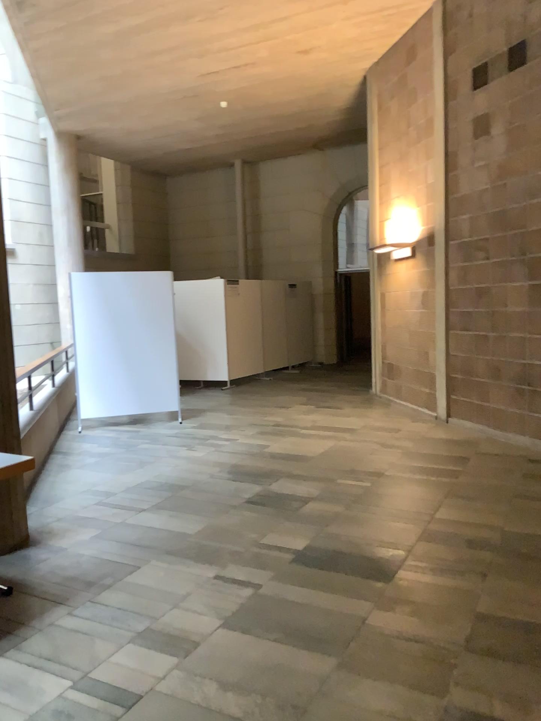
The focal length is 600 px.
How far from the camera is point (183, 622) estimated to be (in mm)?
2830

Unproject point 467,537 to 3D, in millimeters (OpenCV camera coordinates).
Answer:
(1211, 1109, 3699)

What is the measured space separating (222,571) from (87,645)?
2.87 ft

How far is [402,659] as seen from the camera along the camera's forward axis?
8.23 ft

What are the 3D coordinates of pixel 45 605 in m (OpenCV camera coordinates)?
(-1.14, 1.25, 3.03)

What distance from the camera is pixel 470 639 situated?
8.63 feet

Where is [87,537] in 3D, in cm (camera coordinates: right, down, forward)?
(-119, 116, 386)

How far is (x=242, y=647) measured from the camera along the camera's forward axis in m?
2.61

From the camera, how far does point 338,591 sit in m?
3.09

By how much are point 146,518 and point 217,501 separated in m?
0.56

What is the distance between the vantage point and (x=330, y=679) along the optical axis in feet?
7.84

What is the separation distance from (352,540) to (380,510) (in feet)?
1.88

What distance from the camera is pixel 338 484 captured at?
4781mm

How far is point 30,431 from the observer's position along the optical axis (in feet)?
14.0

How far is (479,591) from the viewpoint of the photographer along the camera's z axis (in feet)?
10.00
